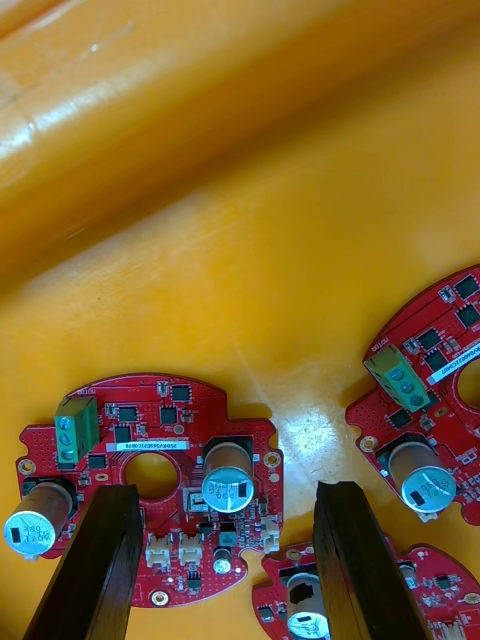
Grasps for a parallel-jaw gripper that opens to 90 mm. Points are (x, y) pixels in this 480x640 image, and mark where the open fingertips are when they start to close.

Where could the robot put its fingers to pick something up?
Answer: [[34, 423], [128, 420]]

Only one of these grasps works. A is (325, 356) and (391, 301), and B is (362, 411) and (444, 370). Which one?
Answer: B

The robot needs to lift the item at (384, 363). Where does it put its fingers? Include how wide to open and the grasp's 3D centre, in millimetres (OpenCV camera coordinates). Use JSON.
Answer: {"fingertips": [[352, 406], [437, 342]], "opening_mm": 33, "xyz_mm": [51, 20, 123]}

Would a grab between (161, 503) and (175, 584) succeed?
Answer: Yes

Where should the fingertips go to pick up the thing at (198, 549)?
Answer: [[173, 508], [179, 577]]

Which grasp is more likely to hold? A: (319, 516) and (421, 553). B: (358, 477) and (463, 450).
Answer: B

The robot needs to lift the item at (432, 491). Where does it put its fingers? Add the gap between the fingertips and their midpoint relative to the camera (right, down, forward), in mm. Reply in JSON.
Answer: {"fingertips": [[361, 498], [464, 432]], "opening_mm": 40, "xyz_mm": [60, 51, 128]}

